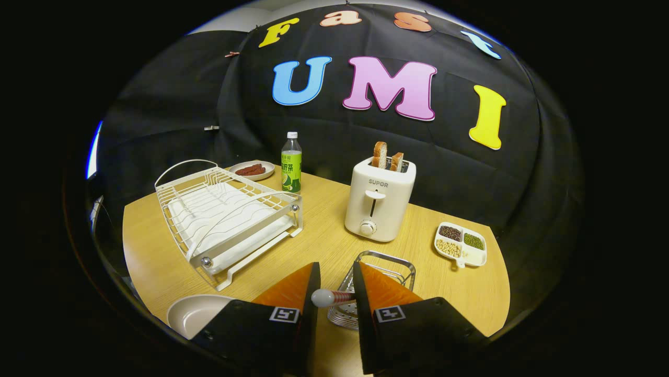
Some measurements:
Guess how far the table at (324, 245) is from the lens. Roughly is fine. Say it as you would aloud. thirteen inches
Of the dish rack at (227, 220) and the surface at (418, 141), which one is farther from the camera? the surface at (418, 141)
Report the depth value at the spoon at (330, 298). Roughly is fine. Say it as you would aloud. three inches
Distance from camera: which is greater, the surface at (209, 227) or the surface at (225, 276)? the surface at (209, 227)
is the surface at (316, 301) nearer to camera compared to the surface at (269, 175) yes
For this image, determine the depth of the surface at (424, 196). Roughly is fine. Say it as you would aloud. twenty-three inches
